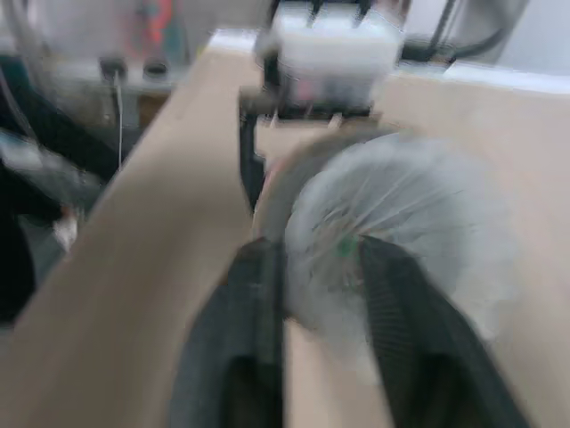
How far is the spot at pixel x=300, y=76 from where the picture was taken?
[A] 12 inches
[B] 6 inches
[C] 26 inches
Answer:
B
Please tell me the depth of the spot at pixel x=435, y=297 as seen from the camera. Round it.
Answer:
3 inches.
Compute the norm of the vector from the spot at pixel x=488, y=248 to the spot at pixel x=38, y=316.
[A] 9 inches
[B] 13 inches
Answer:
A
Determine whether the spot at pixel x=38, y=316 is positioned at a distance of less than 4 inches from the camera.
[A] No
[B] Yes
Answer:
A
